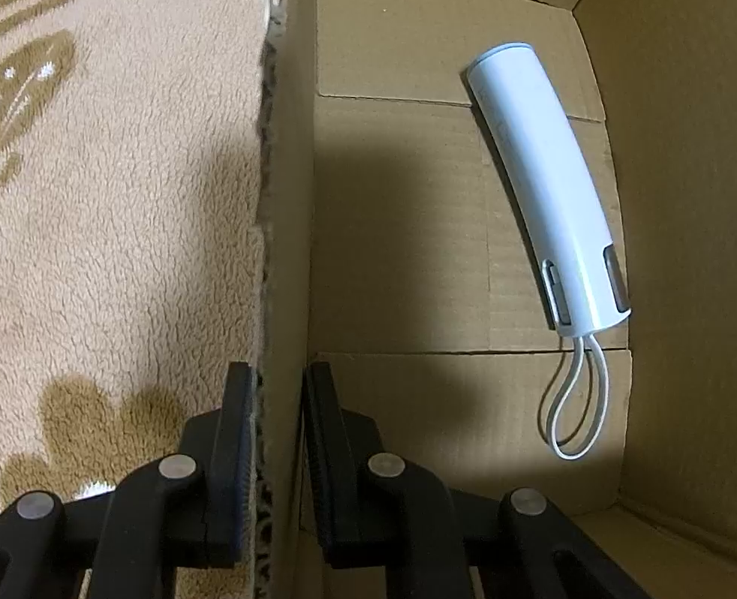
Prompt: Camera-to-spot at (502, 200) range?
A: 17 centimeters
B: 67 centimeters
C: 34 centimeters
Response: A: 17 centimeters

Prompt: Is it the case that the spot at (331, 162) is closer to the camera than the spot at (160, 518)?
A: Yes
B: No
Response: B: No

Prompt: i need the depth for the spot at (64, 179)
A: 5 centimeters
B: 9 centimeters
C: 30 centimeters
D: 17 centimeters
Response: D: 17 centimeters

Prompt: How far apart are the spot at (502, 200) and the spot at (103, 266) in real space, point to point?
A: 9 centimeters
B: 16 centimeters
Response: B: 16 centimeters

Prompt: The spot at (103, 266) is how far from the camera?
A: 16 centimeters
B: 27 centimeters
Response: A: 16 centimeters

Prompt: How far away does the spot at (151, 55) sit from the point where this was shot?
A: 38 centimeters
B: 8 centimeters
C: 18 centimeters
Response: C: 18 centimeters

